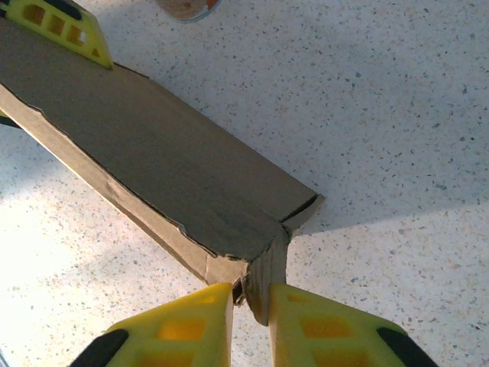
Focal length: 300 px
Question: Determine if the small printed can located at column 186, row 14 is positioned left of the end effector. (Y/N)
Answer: Y

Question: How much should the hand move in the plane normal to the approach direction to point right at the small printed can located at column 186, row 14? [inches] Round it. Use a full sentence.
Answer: The alignment correction needed for the small printed can located at column 186, row 14 in the gripper frame is 2 inches left and 4 inches up.

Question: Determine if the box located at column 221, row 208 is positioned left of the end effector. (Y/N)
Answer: Y

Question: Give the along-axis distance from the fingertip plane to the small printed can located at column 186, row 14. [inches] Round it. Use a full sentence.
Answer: Only counting the approach direction, the small printed can located at column 186, row 14 is forward of the fingertip plane by 10 inches.

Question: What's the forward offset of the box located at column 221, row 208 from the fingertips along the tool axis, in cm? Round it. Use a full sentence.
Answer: Projected onto the approach axis, the distance from the fingertips to the box located at column 221, row 208 comes to 3 centimetres.

